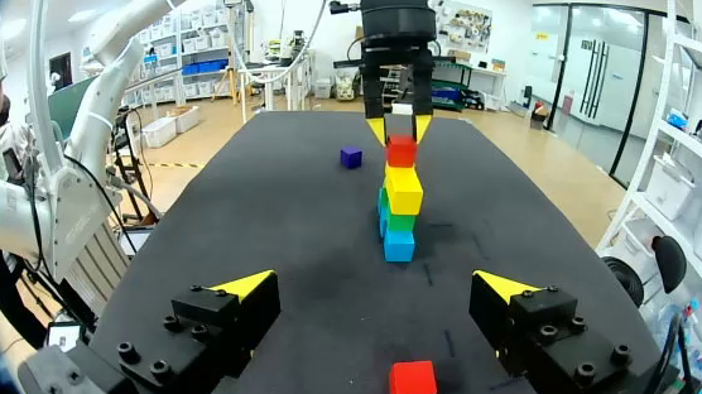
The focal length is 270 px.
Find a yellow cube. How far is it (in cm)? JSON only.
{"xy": [405, 193], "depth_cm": 27.3}
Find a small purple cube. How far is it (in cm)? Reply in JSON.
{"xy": [349, 153], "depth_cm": 47.7}
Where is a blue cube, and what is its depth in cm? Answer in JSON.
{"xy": [399, 244], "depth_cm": 28.9}
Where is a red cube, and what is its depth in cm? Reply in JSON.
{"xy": [414, 385], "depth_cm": 15.0}
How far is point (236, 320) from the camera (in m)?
0.066
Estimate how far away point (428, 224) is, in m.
0.369
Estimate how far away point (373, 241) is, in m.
0.328
